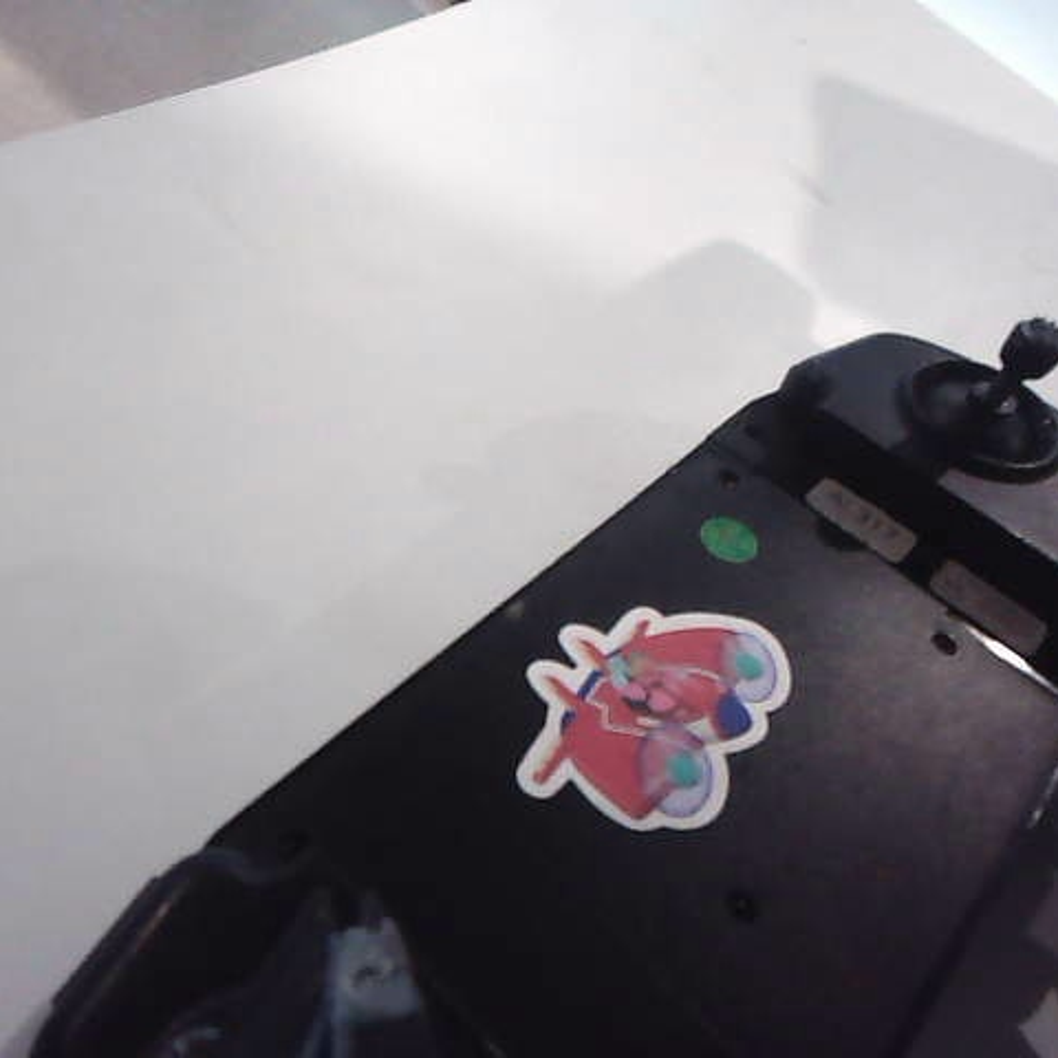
Width-wise, the red cartoon sticker comes in at 3.4 centimeters.
The red cartoon sticker is at a depth of 15.1 centimeters.
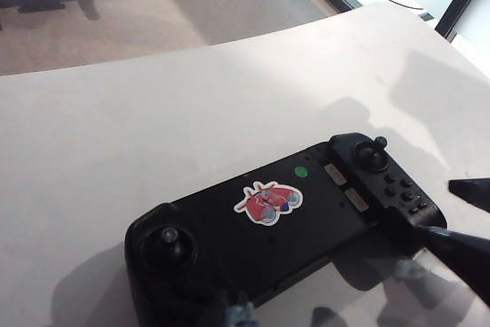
The red cartoon sticker is at a depth of 29.4 centimeters.
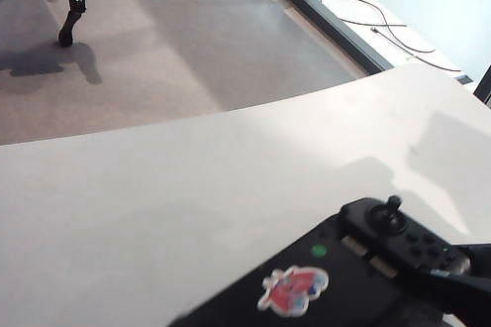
The thin black leg is at a depth of 158.3 centimeters.
